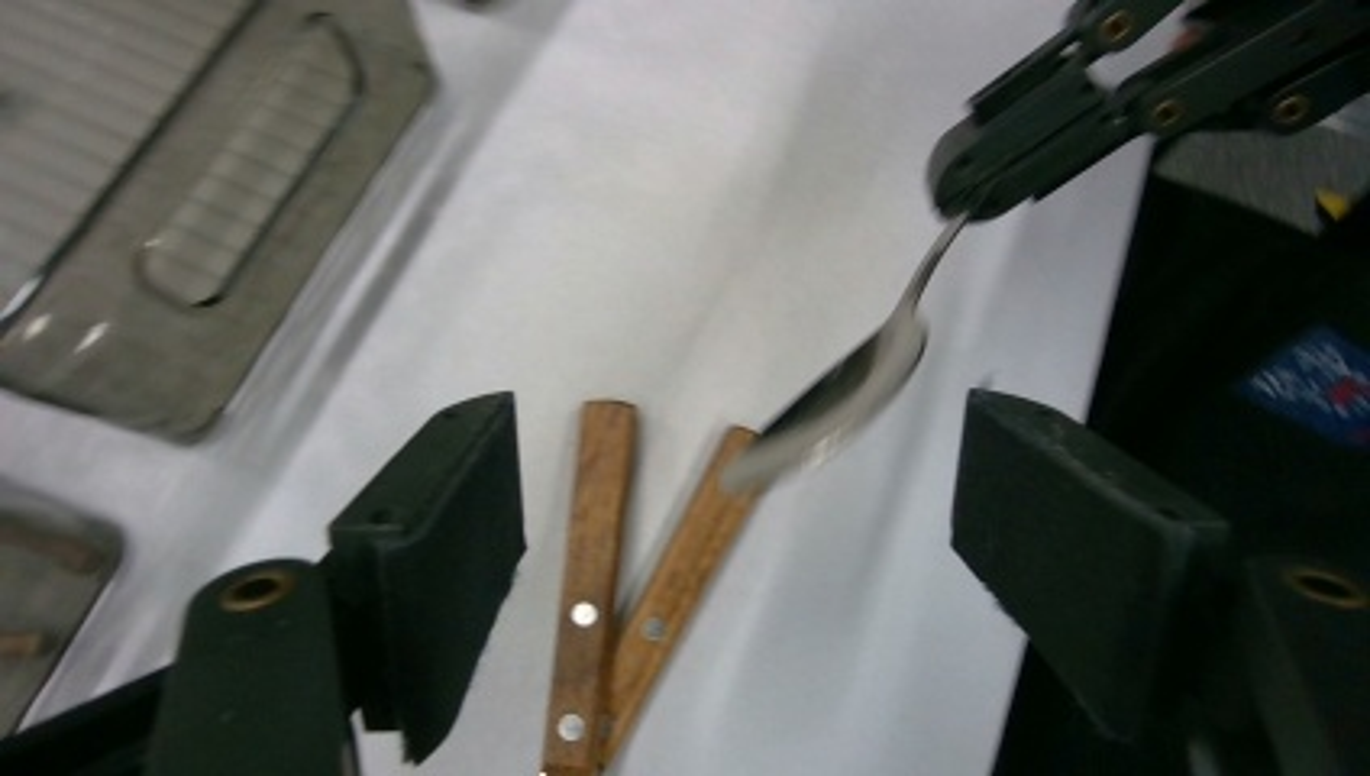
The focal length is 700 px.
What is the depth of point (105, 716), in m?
0.06
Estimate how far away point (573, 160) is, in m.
0.24
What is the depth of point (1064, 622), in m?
0.08
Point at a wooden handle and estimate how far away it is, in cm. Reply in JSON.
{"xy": [573, 738], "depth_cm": 17.0}
